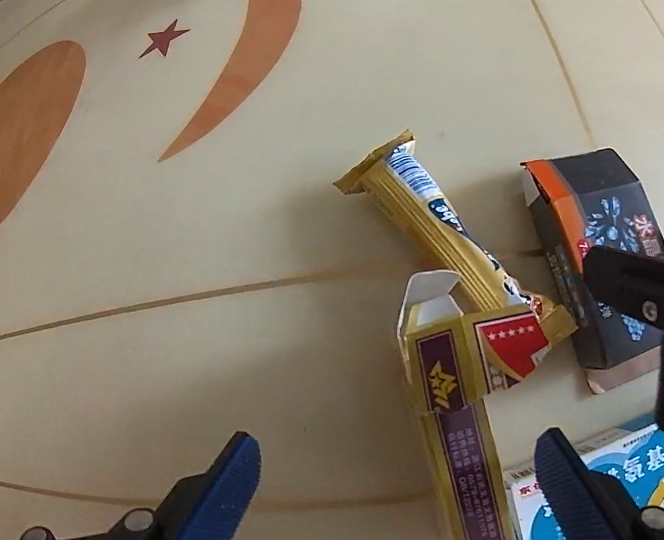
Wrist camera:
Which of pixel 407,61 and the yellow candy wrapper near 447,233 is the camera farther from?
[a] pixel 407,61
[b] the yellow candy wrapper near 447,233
[a] pixel 407,61
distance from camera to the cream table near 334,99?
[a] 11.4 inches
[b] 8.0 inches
[b] 8.0 inches
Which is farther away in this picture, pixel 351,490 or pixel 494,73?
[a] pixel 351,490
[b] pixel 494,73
[b] pixel 494,73
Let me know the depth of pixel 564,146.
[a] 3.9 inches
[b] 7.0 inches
[b] 7.0 inches
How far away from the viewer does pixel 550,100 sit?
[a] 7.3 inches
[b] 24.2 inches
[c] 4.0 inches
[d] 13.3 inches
[a] 7.3 inches
